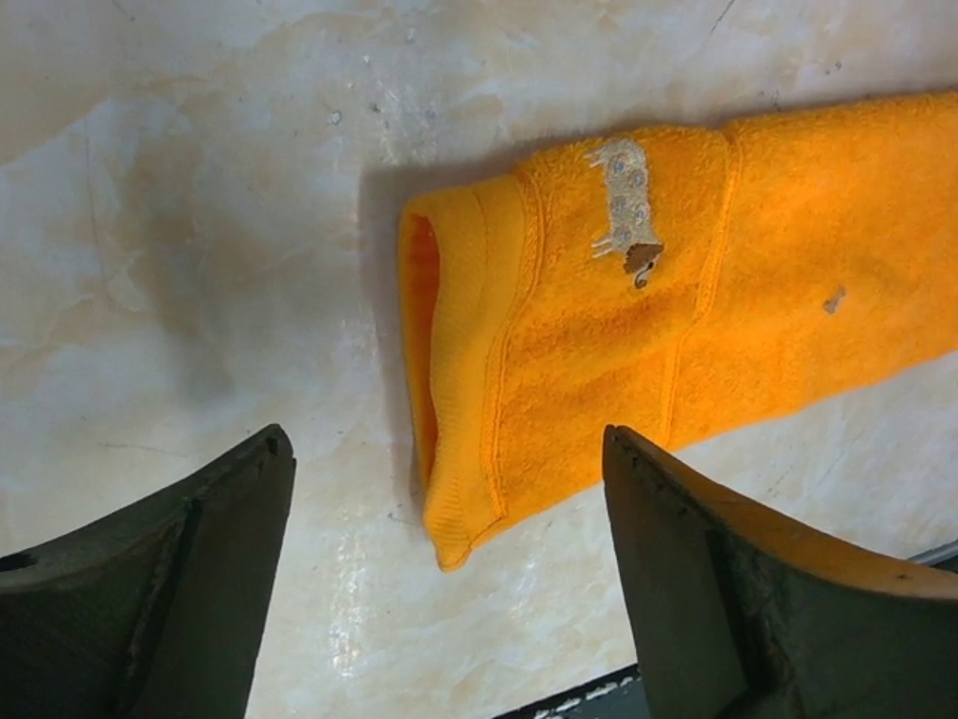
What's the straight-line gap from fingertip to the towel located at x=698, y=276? 0.104 m, roughly.
